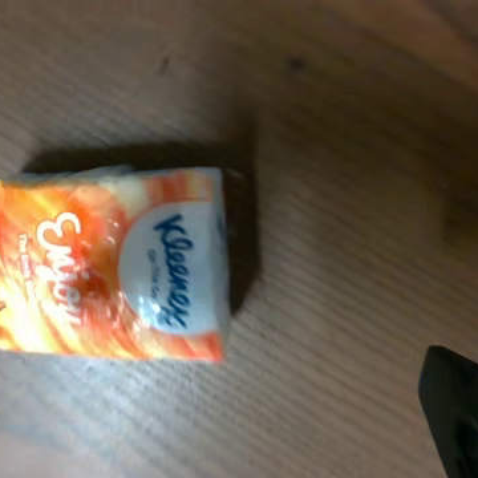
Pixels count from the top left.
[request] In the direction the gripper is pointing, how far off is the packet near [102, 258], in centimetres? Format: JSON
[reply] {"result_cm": 2.7}
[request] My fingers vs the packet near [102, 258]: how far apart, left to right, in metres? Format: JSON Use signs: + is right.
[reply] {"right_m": -0.023}
